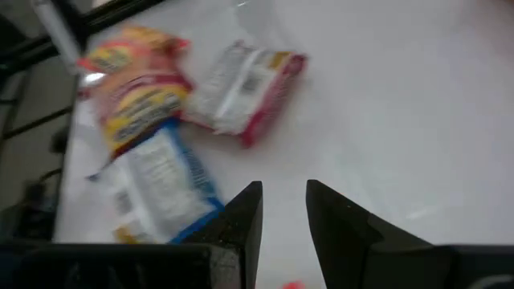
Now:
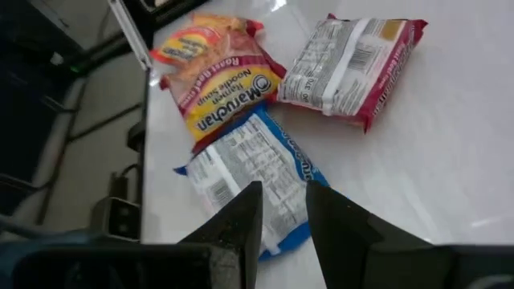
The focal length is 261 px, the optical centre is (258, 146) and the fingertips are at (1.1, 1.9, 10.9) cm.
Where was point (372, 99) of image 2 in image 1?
[254, 121]
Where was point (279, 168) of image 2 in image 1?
[174, 179]
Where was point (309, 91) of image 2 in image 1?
[206, 111]
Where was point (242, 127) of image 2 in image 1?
[148, 141]
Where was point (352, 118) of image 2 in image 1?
[239, 137]
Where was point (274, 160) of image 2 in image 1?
[170, 171]
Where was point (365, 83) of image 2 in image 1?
[250, 107]
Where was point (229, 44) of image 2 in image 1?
[148, 61]
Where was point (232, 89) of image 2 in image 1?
[145, 105]
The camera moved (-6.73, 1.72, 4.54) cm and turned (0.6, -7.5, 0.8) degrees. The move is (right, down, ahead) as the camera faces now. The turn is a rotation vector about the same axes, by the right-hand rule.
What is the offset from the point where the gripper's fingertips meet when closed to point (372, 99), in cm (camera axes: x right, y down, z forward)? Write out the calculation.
Same point in image 1: (254, 121)
Lens distortion: small
Without the rotation = (254, 121) rotated by (-0.6, 7.5, -0.8) degrees = (288, 123)
Disparity in x = 288 − 372 = -84 px
Pixels from centre = 288 − 258 = 30 px
Depth = (focal length × move right − pixels from centre × move ahead) ÷ disparity = (261 × (-6.73) − 30 × 4.54) ÷ (-84) = (-1756.53 − 136.2) ÷ (-84) = -1892.73 ÷ (-84) = 22.5 cm
Right of the camera = (x − centre x) × depth ÷ focal length = (372 − 258) × 22.5 ÷ 261 = 9.8 cm
Down from the camera = (y − centre y) × depth ÷ focal length = (99 − 146) × 22.5 ÷ 261 = -4.1 cm
Offset = (right, down, depth) − fingertips = (9.8, -4.1, 22.5) − (1.1, 1.9, 10.9) = (8.7, -6.0, 11.6) cm
If I closed now, would that point be between the fingertips? no
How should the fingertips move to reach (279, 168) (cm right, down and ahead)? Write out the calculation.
Same point in image 1: (174, 179)
Lens distortion: small
Without the rotation = (174, 179) rotated by (-0.6, 7.5, -0.8) degrees = (211, 182)
Disparity in x = 211 − 279 = -68 px
Pixels from centre = 211 − 258 = -47 px
Depth = (focal length × move right − pixels from centre × move ahead) ÷ disparity = (261 × (-6.73) − (-47) × 4.54) ÷ (-68) = (-1756.53 − (-213.38)) ÷ (-68) = -1543.15 ÷ (-68) = 22.7 cm
Right of the camera = (x − centre x) × depth ÷ focal length = (279 − 258) × 22.7 ÷ 261 = 1.8 cm
Down from the camera = (y − centre y) × depth ÷ focal length = (168 − 146) × 22.7 ÷ 261 = 1.9 cm
Offset = (right, down, depth) − fingertips = (1.8, 1.9, 22.7) − (1.1, 1.9, 10.9) = (0.7, 0.0, 11.8) cm
If I closed now, would that point be between the fingertips? no
